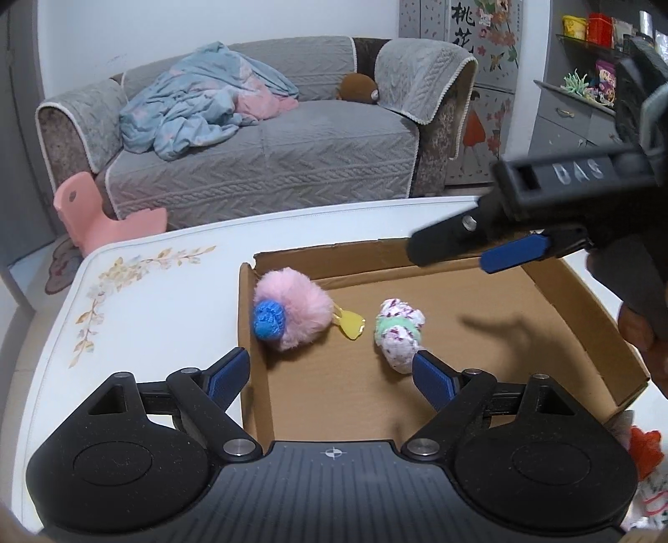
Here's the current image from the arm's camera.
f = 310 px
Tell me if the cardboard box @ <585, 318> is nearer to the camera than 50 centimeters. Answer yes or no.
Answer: Yes
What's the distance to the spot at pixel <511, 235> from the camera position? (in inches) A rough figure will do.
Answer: It's roughly 5 inches from the lens.
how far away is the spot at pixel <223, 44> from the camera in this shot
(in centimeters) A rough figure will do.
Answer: I'd estimate 107 centimeters.
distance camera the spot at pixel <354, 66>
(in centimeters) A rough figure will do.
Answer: The depth is 128 centimeters.
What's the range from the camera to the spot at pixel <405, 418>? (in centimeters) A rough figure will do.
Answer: Estimated at 21 centimeters.
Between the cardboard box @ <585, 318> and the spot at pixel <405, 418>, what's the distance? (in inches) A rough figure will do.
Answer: That's roughly 8 inches.
